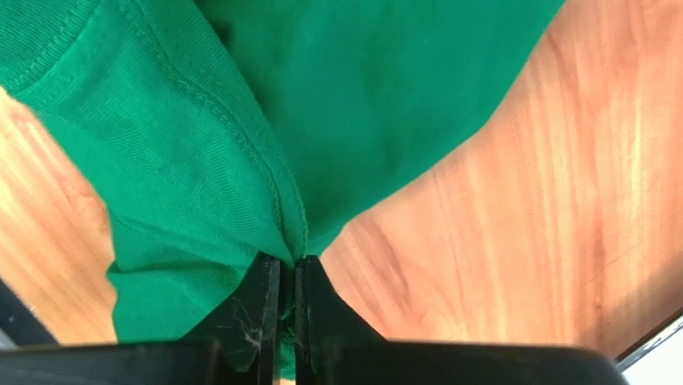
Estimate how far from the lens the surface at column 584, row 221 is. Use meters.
~0.23 meters.
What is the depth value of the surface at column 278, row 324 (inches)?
~4 inches.
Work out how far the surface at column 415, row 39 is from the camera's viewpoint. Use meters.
~0.18 meters.
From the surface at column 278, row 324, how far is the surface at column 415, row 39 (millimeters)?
~121 millimeters.
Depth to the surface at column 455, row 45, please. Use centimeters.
~18 centimeters.
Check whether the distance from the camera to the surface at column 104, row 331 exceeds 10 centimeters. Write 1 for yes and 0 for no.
1
